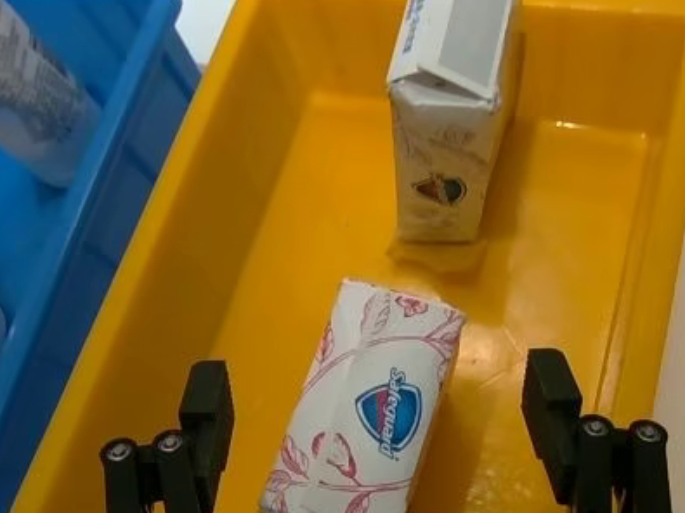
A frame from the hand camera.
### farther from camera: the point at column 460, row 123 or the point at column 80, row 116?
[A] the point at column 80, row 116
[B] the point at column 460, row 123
[A] the point at column 80, row 116

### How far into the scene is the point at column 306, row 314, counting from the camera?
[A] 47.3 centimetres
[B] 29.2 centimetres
[B] 29.2 centimetres

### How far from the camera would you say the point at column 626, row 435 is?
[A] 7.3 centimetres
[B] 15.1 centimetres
[B] 15.1 centimetres

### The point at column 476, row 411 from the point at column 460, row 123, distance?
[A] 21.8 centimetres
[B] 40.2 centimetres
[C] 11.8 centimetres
[C] 11.8 centimetres

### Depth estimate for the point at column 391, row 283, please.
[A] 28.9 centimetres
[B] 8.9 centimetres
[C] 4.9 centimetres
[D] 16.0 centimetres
[A] 28.9 centimetres

